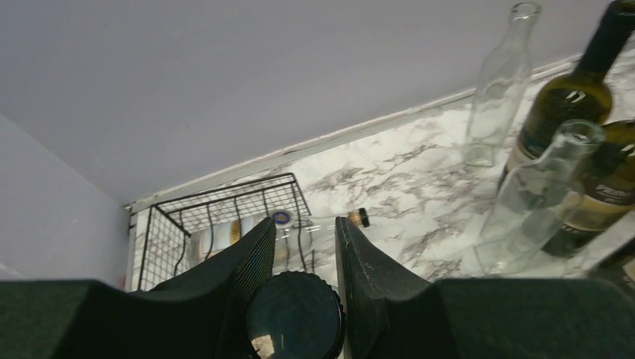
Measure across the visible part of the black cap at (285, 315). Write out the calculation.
Real span ≈ 2.7 cm
Edges: (247, 315), (343, 315)
Span in pixels = 343 − 247 = 96 px
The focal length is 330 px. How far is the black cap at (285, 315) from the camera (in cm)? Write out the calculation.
Depth = focal length × real span / span in pixels = 330 × 2.7 / 96 = 9.3 cm
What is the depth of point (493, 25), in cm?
56.4
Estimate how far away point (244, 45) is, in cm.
47.7
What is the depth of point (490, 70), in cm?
42.4
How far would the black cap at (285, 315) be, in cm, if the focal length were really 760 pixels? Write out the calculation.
Depth = focal length × real span / span in pixels = 760 × 2.7 / 96 = 21.4 cm
